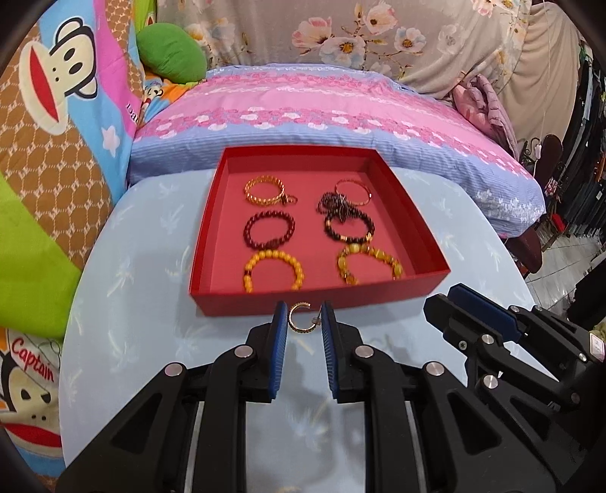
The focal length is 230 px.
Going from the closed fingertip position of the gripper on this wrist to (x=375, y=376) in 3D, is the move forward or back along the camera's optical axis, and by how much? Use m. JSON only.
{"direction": "back", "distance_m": 0.066}

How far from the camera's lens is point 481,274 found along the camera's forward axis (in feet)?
0.84

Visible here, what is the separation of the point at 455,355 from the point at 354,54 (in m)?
1.21

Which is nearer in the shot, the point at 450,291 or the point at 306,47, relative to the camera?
the point at 450,291

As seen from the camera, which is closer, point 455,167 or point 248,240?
point 248,240

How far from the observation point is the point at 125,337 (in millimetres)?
173

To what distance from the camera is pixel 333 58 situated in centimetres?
83.9

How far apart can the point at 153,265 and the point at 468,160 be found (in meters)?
0.65

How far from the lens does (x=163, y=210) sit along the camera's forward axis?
0.29 m

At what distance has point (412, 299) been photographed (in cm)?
23.0

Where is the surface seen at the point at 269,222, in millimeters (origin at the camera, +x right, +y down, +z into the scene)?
(-41, -30, 286)

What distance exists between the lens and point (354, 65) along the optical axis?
0.87m

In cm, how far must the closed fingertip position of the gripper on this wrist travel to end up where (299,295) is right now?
5.0

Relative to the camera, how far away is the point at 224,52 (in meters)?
0.75

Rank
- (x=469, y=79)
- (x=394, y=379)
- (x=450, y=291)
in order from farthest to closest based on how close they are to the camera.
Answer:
(x=469, y=79), (x=450, y=291), (x=394, y=379)

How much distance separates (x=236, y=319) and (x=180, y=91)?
727 mm

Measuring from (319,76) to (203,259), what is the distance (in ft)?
3.02

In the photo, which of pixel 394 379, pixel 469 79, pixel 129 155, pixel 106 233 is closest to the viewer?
pixel 394 379

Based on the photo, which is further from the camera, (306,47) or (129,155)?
(306,47)

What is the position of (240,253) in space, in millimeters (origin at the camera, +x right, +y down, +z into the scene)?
(-69, 8, 252)

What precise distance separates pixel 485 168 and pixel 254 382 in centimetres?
67.0

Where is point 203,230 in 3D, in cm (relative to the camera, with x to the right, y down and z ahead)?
(-9.8, -1.6, 21.5)

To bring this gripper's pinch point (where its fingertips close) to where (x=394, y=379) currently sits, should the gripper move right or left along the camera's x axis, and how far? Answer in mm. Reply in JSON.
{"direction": "right", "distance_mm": 30}

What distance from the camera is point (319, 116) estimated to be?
45.2cm

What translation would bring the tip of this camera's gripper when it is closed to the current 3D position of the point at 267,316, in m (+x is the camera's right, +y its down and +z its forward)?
(-0.033, 0.030, 0.079)

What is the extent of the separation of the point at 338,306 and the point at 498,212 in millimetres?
585

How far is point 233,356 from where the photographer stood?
0.07 m
